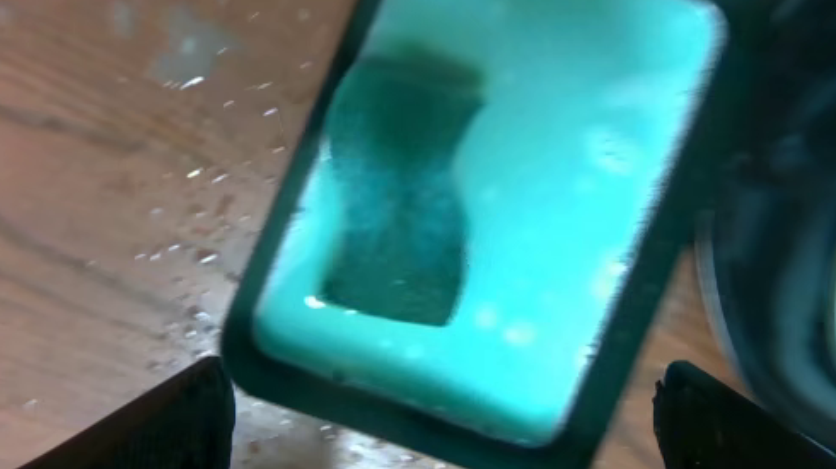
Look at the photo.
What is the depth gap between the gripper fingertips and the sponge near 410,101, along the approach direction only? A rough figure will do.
18 cm
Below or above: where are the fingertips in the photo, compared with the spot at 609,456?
Above
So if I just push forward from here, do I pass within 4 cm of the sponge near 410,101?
Yep
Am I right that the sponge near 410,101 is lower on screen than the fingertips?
Nope
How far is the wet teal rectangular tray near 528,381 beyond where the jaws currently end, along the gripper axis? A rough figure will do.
15 cm
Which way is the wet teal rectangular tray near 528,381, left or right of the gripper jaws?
Right
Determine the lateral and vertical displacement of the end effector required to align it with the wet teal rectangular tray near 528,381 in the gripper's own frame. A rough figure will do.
Right: 4 cm, down: 15 cm
